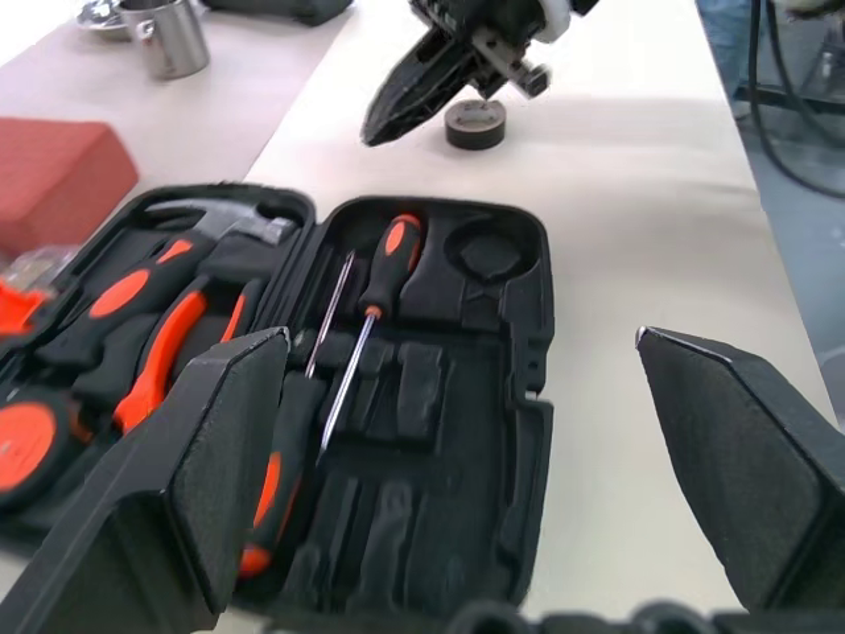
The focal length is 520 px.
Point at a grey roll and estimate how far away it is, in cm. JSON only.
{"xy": [475, 123], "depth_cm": 40.4}
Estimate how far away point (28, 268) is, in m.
0.324
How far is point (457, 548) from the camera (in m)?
0.208
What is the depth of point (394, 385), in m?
0.253
